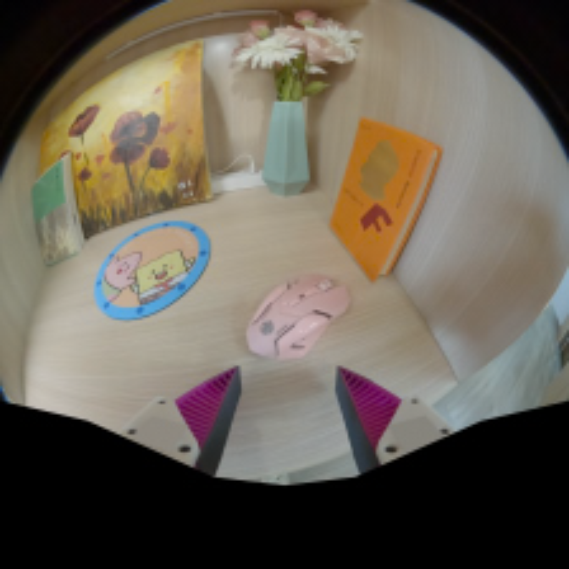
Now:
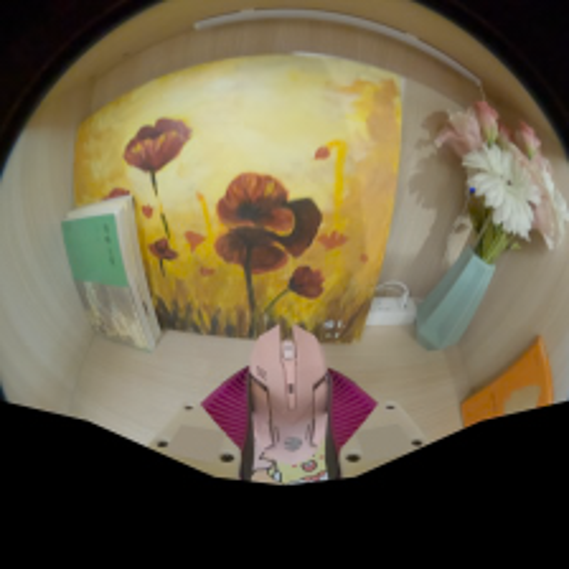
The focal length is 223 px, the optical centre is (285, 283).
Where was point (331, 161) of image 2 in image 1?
[162, 91]
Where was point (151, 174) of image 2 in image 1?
[80, 135]
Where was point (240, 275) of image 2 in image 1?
[122, 169]
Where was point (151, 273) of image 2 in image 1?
[78, 194]
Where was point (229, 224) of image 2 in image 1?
[116, 142]
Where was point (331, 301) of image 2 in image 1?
[177, 166]
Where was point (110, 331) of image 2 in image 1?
[54, 252]
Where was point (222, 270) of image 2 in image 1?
[113, 170]
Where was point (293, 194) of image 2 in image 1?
[144, 113]
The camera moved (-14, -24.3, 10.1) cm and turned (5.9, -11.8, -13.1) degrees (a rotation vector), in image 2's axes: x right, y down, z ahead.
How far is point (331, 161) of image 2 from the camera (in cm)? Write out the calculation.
Match in image 1: (162, 91)
Lens distortion: too large to triangulate
Estimated depth ≈ 20.5 cm
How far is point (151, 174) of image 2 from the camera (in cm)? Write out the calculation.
Match in image 1: (80, 135)
Lens distortion: too large to triangulate
Estimated depth ≈ 21.5 cm
